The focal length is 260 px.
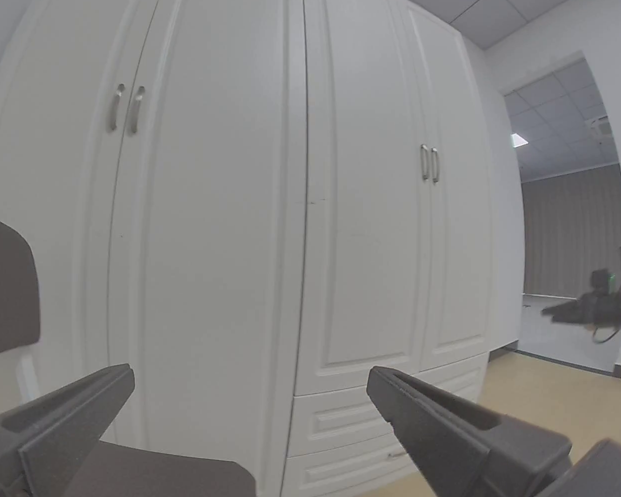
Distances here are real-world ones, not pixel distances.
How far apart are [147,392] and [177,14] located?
88.3 centimetres

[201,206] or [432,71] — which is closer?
[201,206]

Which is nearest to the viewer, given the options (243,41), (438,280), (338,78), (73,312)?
(73,312)

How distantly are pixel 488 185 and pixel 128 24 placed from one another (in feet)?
4.019

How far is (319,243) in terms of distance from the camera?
1.902 feet

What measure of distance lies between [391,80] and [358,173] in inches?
13.76

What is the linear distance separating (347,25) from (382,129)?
0.358 m

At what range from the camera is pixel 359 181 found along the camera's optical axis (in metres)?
0.629

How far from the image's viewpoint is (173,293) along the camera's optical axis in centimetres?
44.6

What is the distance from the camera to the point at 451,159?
79.5 centimetres

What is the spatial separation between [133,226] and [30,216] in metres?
0.230

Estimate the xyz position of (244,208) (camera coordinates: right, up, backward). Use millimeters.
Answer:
(-131, 81, -508)

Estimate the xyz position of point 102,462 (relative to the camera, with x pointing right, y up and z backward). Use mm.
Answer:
(-281, -323, -230)

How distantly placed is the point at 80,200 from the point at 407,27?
1.155m

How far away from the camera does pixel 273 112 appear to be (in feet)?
1.762

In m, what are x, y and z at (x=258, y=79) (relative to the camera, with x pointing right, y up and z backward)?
(-0.104, 0.391, -0.523)

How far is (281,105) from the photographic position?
0.546 metres

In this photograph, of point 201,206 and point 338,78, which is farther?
point 338,78

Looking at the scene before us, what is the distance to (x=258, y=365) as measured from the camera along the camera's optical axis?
20.43 inches

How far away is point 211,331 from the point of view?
0.478 metres

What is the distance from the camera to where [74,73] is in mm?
338

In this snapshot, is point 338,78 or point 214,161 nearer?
point 214,161

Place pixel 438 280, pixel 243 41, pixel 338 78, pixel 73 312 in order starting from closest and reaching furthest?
pixel 73 312 → pixel 243 41 → pixel 338 78 → pixel 438 280
